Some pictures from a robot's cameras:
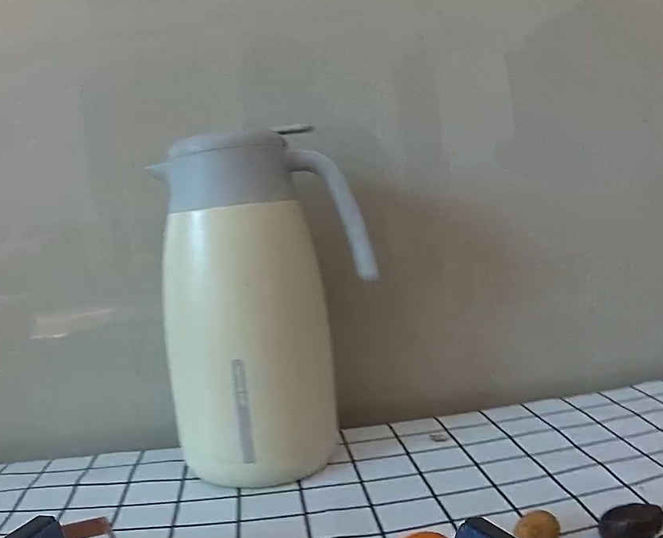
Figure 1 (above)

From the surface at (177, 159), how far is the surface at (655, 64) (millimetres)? roughly 567 mm
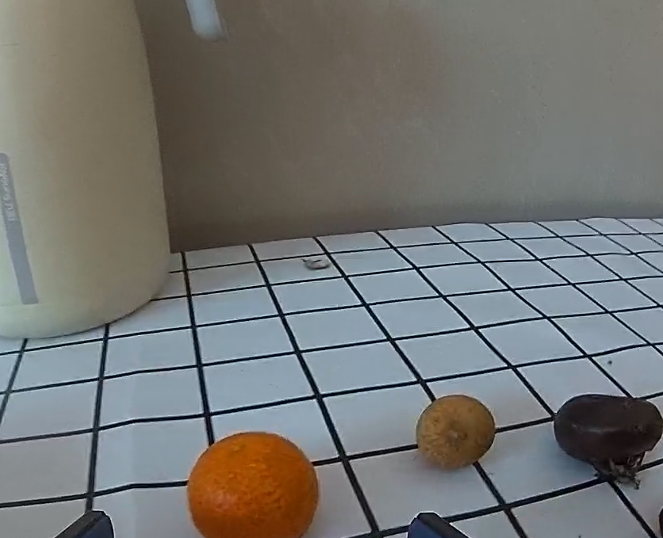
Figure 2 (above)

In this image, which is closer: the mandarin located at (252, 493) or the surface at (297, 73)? the mandarin located at (252, 493)
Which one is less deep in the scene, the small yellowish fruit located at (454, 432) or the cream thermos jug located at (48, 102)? the small yellowish fruit
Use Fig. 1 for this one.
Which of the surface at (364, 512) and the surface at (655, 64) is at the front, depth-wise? the surface at (364, 512)
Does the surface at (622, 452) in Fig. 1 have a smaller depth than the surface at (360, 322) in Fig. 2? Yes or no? no
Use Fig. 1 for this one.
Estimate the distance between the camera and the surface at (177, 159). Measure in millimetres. roughly 446 mm
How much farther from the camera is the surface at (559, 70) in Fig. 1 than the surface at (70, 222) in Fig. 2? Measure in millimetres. 320 mm
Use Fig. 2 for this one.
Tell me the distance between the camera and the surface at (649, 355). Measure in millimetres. roughly 289 mm
